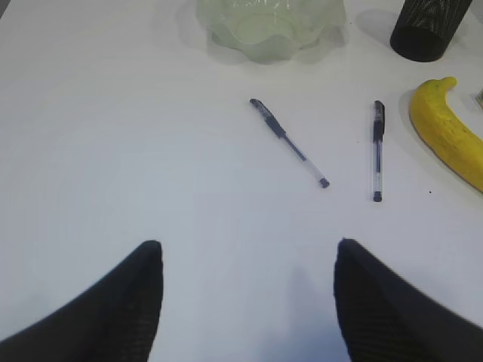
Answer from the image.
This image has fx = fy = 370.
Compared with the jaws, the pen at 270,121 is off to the right.
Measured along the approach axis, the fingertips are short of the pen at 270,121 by 34.3 cm.
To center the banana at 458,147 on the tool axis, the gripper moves 22.9 cm right and 5.1 cm down.
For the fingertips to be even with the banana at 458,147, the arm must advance 28.5 cm.
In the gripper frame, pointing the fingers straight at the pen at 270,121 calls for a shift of 3.1 cm right and 3.5 cm down.
